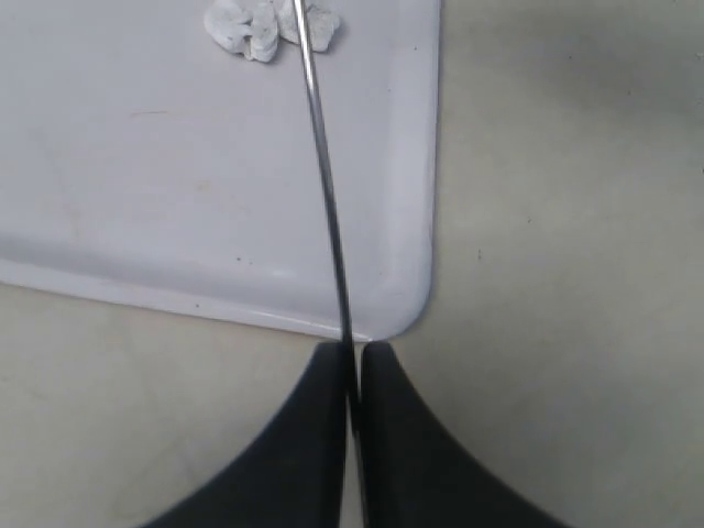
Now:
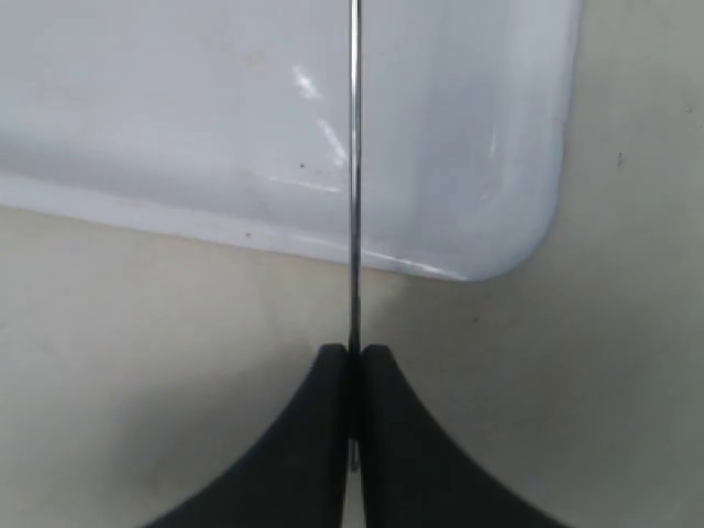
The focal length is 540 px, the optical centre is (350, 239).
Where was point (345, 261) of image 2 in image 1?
[272, 326]
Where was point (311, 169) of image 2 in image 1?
[246, 260]
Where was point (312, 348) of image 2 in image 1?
[248, 395]
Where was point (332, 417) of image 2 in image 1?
on the gripper
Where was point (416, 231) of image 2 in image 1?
[327, 304]
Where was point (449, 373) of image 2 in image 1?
hidden
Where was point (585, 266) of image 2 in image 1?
[461, 330]
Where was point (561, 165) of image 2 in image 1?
[434, 256]
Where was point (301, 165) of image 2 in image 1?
[238, 258]
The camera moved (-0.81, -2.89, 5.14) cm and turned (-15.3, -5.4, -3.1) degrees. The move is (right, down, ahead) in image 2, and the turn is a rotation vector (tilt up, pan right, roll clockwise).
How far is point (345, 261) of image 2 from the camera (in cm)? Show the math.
Match in image 1: (272, 326)
Lens distortion: small
With the camera's turn undone = (272, 326) rotated by (15.3, 5.4, 3.1) degrees = (323, 178)
Parallax in y = 178 − 261 = -83 px
Pixels from centre = 178 − 239 = -61 px
Depth = (focal length × move down − pixels from centre × move ahead) / parallax = (540 × (-2.89) − (-61) × 5.14) / (-83) = (-1560.6 − (-313.54)) / (-83) = -1247.06 / (-83) = 15.0 cm
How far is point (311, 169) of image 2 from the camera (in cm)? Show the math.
Match in image 1: (246, 260)
Lens distortion: small
With the camera's turn undone = (246, 260) rotated by (15.3, 5.4, 3.1) degrees = (299, 110)
Parallax in y = 110 − 169 = -59 px
Pixels from centre = 110 − 239 = -129 px
Depth = (focal length × move down − pixels from centre × move ahead) / parallax = (540 × (-2.89) − (-129) × 5.14) / (-59) = (-1560.6 − (-663.06)) / (-59) = -897.54 / (-59) = 15.2 cm
